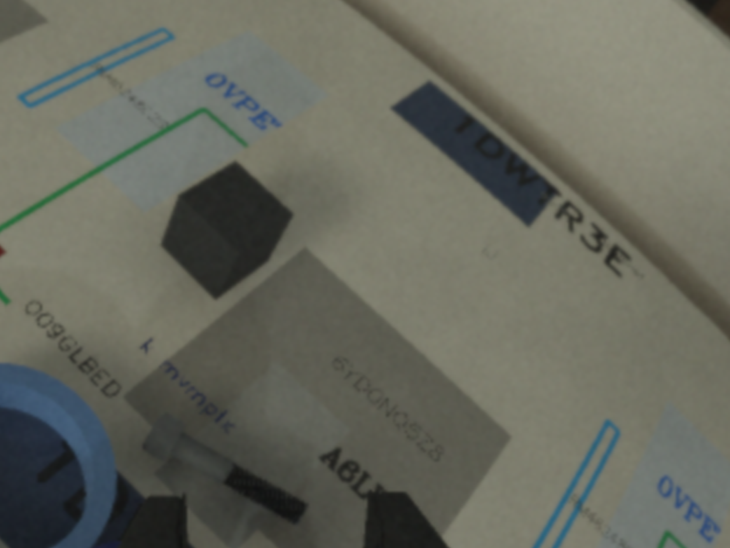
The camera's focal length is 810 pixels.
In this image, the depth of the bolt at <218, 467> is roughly 34 centimeters.
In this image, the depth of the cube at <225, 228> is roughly 38 centimeters.
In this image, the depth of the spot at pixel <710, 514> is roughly 46 centimeters.
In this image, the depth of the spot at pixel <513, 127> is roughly 67 centimeters.
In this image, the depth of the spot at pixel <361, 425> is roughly 40 centimeters.
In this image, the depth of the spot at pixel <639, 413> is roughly 49 centimeters.
